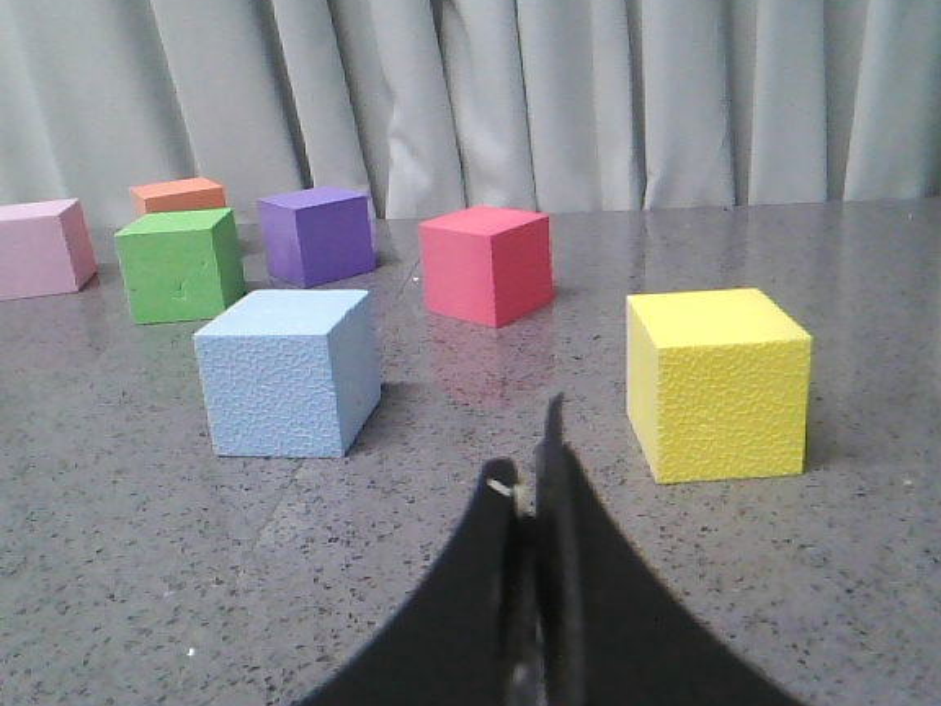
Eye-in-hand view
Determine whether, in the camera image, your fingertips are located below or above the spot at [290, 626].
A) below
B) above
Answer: B) above
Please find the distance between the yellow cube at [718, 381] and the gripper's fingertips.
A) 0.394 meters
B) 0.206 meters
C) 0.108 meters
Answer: B) 0.206 meters
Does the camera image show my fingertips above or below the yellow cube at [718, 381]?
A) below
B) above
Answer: A) below
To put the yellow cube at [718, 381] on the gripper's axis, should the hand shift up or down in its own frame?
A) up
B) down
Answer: B) down
